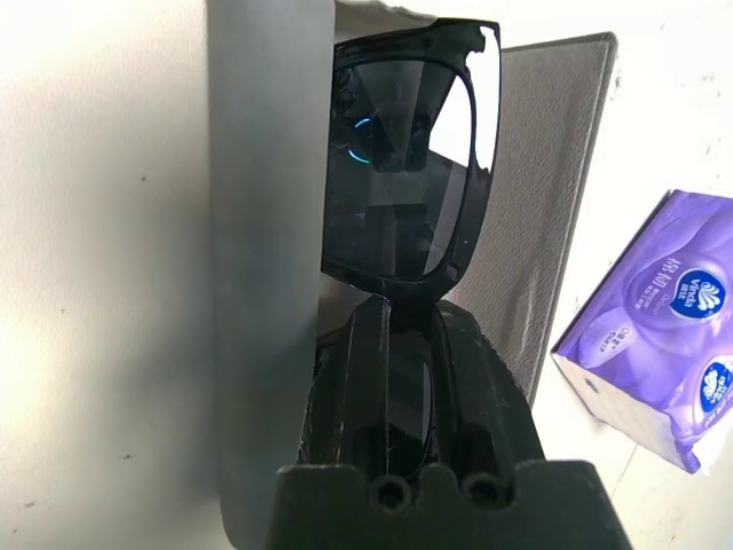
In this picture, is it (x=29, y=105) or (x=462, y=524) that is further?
(x=29, y=105)

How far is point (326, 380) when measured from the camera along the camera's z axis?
94 millimetres

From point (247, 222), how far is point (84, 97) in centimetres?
4.2

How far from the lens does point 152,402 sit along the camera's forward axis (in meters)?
0.12

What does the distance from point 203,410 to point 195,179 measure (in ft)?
0.23

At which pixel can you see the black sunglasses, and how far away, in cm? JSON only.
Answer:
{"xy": [407, 160], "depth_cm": 10.7}

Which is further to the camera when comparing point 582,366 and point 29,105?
point 582,366

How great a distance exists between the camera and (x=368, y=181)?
0.357 ft

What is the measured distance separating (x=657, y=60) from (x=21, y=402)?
10.79 inches

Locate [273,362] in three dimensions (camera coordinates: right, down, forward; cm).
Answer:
(-2.3, 2.3, 11.6)

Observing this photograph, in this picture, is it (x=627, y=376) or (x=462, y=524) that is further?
(x=627, y=376)

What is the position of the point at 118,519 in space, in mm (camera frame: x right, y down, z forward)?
(-71, 72, 130)

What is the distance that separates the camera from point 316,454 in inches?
3.03

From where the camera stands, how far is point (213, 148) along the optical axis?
111mm

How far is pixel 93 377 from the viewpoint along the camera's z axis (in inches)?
4.46

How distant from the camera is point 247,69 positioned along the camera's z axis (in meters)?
0.10

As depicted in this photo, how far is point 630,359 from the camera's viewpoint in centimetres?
21.1
